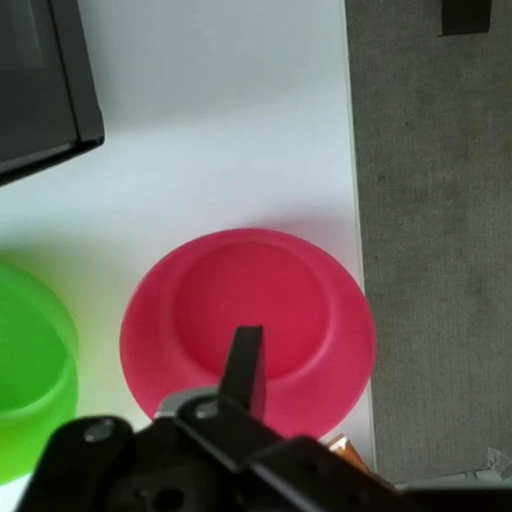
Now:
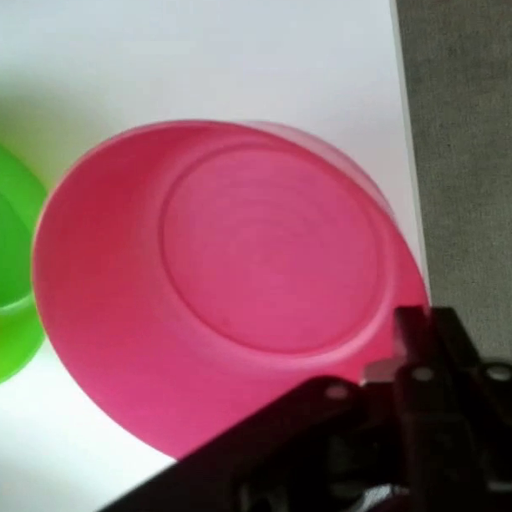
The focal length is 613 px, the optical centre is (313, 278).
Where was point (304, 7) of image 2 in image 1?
[292, 201]
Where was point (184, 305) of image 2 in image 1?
hidden
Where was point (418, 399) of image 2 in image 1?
on the gripper
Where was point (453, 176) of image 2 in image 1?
[380, 285]
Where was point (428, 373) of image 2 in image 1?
on the gripper
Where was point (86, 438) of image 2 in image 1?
out of view
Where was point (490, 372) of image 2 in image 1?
on the gripper
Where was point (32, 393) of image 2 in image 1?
hidden
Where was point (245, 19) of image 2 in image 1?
[247, 206]
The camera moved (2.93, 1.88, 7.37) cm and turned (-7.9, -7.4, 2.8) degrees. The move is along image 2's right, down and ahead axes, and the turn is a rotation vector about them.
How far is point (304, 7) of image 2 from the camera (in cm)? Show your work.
Same point in image 1: (292, 201)
Lens distortion: small
Without the rotation = (292, 201) rotated by (7.9, 7.4, -2.8) degrees = (366, 112)
Disparity in y = 112 − 7 = 105 px
Pixels from centre = 112 − 278 = -166 px
Depth = (focal length × move down − pixels from centre × move ahead) ÷ disparity = (613 × 1.88 − (-166) × 7.37) ÷ 105 = (1152.44 − (-1223.42)) ÷ 105 = 2375.86 ÷ 105 = 22.6 cm
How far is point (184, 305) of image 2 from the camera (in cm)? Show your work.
Same point in image 1: hidden, so can't triangulate
Depth ≈ 21.8 cm
